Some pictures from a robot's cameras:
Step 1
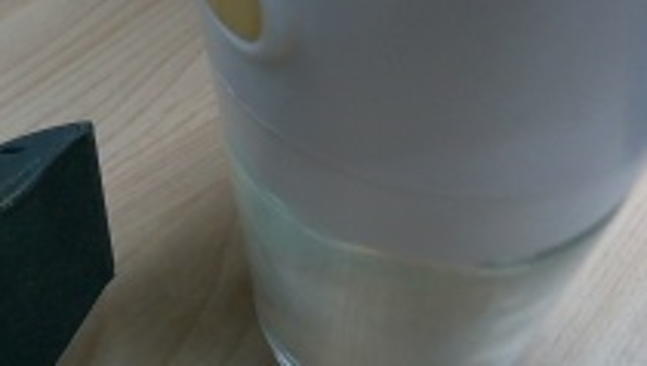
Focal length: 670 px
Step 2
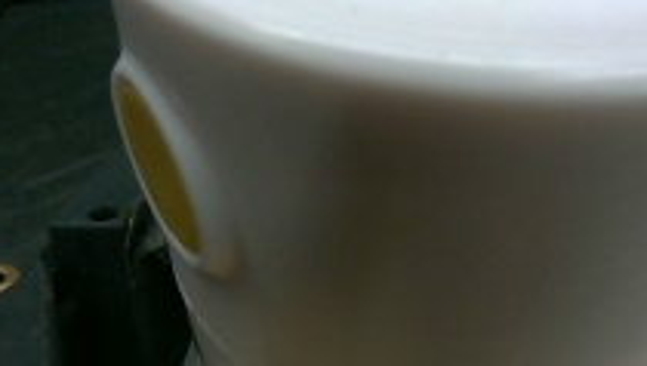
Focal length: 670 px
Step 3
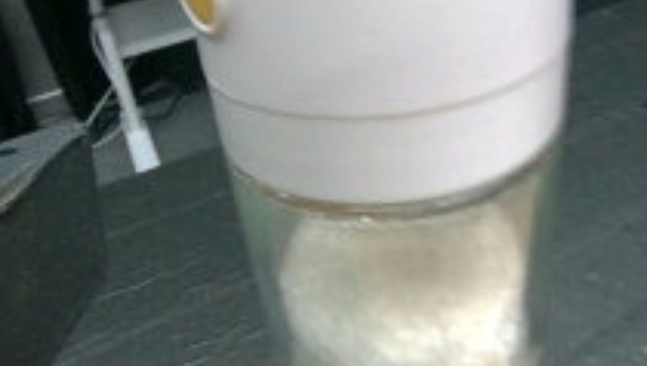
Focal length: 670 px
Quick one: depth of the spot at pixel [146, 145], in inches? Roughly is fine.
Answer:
It's 72 inches away.
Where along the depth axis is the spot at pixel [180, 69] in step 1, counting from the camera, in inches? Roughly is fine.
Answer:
Around 8 inches.
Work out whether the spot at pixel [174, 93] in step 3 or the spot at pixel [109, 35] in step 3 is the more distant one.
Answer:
My answer is the spot at pixel [174, 93] in step 3.
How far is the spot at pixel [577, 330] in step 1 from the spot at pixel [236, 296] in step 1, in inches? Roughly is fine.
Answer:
They're about 3 inches apart.
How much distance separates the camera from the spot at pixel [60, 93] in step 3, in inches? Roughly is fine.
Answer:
Around 85 inches.
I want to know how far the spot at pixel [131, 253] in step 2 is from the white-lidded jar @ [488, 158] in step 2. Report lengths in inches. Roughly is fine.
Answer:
About 2 inches apart.
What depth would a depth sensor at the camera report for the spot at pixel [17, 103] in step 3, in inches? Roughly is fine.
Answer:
85 inches, roughly.
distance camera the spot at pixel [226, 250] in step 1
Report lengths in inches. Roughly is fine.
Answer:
It's roughly 7 inches from the lens.
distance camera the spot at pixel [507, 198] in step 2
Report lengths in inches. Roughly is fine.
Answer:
Somewhere near 2 inches.
